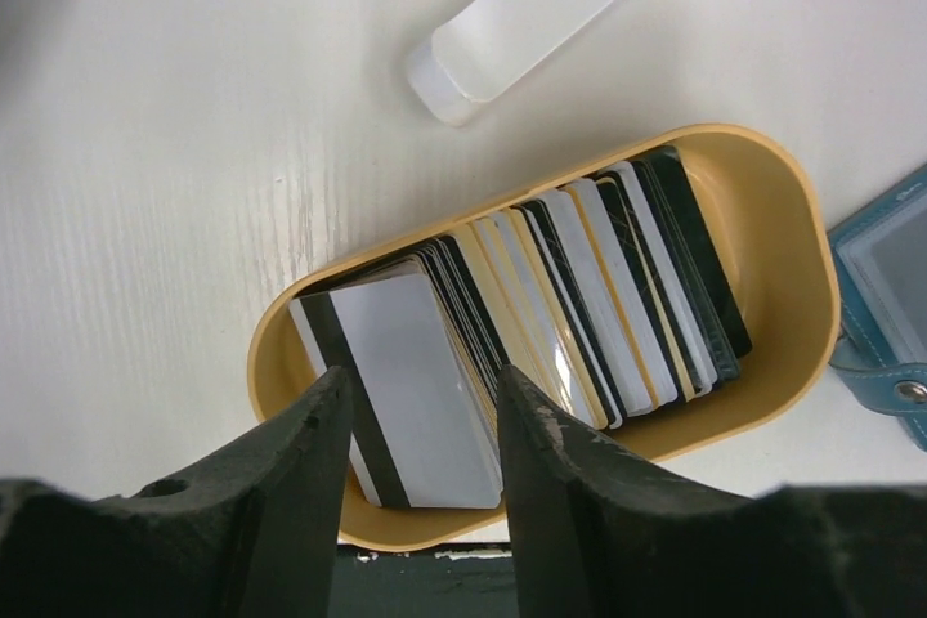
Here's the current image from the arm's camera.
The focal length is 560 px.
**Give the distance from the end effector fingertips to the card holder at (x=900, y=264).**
Around 19.6 cm

